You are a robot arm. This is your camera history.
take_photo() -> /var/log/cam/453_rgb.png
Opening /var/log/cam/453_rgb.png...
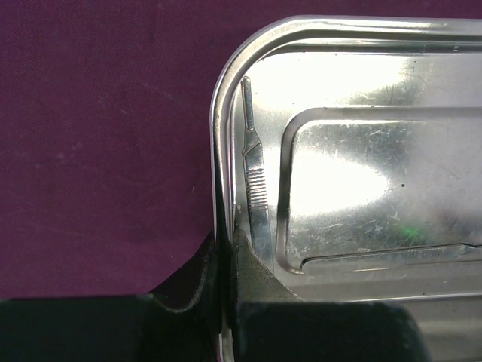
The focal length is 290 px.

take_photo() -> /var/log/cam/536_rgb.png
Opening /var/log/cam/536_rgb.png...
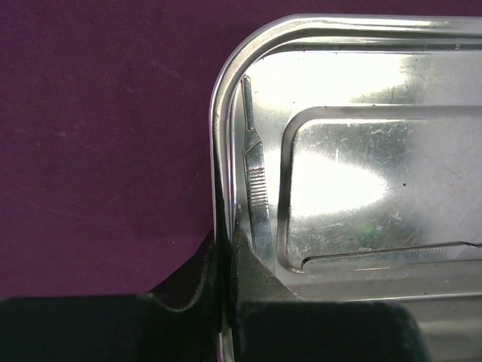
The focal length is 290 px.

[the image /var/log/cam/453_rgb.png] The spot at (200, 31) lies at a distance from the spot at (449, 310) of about 22.1 cm.
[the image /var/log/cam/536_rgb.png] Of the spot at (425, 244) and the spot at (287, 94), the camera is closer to the spot at (287, 94).
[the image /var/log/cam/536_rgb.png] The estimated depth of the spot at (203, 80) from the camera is 12.5 cm.
